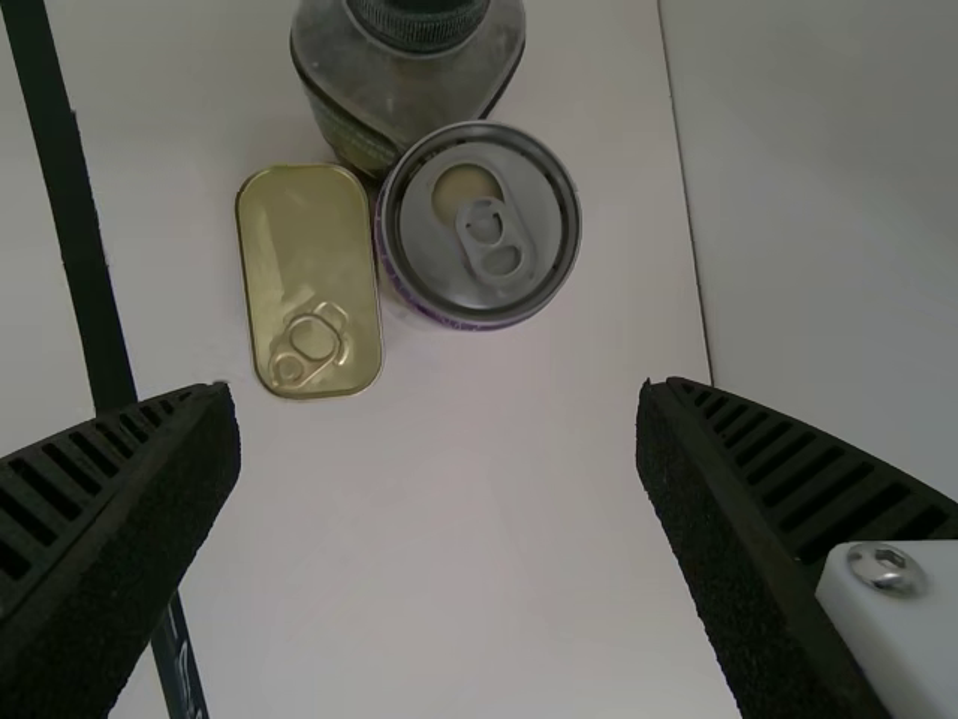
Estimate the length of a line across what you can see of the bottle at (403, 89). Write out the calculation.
Actual size ~ 6.3 cm
Edges: (306, 89), (503, 89)
Size in the image = 503 - 306 = 197 px
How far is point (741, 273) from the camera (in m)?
0.30
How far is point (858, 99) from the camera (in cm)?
21.5
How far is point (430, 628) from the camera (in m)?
0.32
